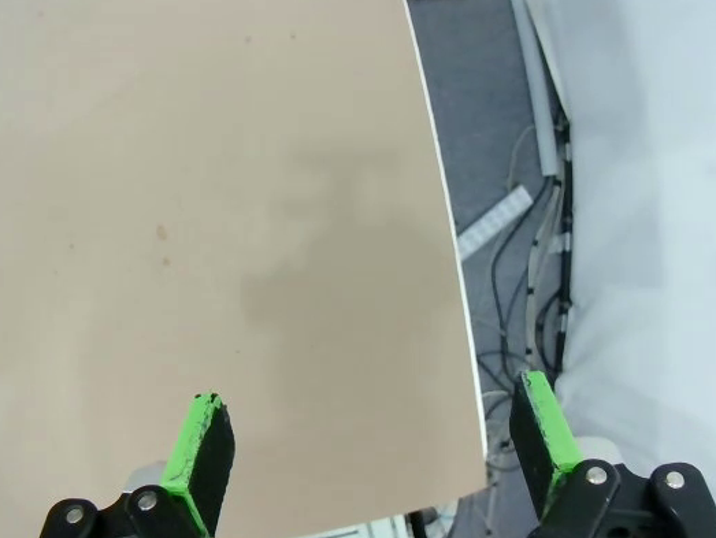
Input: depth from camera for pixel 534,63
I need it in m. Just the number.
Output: 1.229
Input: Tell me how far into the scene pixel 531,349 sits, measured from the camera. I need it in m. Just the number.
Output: 1.327
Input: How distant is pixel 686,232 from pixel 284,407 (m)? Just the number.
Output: 0.884
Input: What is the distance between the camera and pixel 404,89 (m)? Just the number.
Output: 0.374
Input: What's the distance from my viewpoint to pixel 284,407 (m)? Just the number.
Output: 0.392
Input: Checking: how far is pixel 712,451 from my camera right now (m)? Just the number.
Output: 0.797
